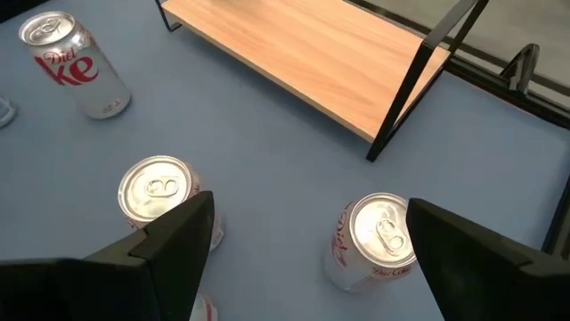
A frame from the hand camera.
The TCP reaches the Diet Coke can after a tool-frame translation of 5 cm to the right, 7 cm down and 7 cm forward.
